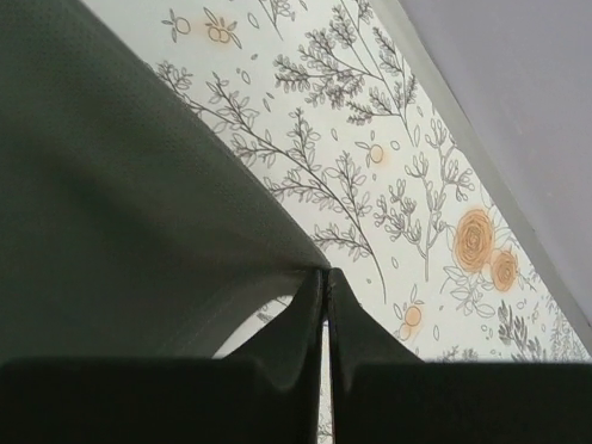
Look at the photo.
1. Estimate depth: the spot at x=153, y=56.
Close to 17.3 cm.
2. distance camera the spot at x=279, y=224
About 19.0 cm from the camera.
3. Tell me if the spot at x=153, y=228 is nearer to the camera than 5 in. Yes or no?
No.
